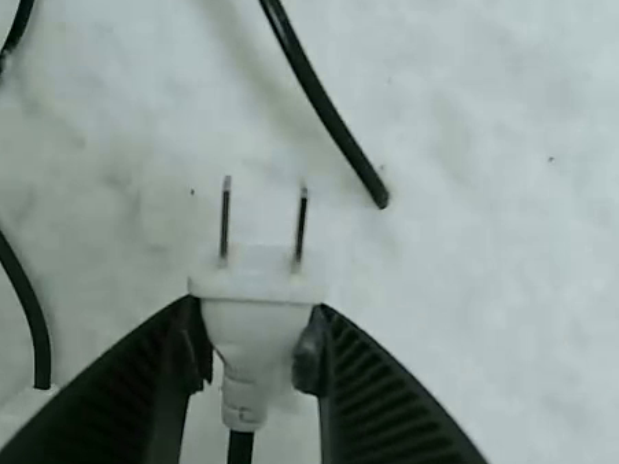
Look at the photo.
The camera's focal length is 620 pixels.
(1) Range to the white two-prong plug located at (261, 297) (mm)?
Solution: roughly 129 mm
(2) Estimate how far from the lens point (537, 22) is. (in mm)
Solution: roughly 162 mm
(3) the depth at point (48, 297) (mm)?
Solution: roughly 210 mm
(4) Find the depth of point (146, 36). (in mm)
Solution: roughly 184 mm
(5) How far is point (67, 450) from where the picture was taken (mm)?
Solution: roughly 87 mm
